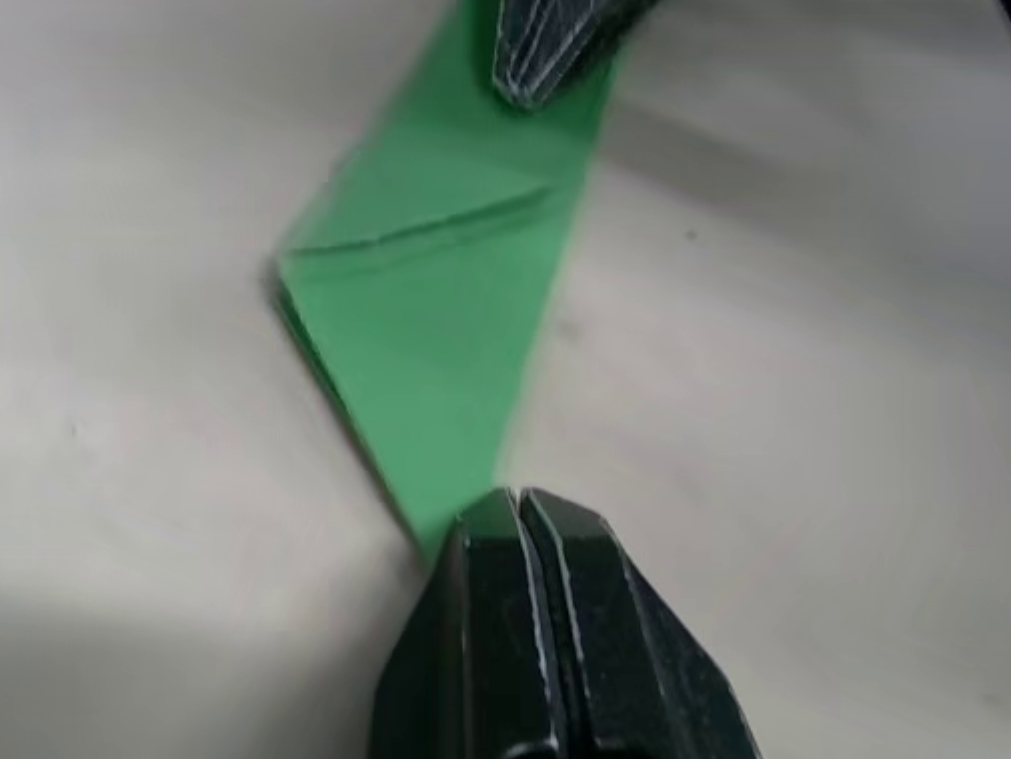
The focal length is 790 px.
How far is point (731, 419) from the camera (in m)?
0.11
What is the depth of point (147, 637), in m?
0.09
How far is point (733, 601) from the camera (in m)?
0.10
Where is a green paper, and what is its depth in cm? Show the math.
Position in the image: (419, 269)
Opposite edges: (300, 226), (545, 300)
Span in the image = √((545 − 300)² + (300 − 226)²) = 256 px
True span ≈ 3.7 cm
Depth = focal length × true span ÷ span in the image = 790 × 3.7 ÷ 256 = 11.4 cm
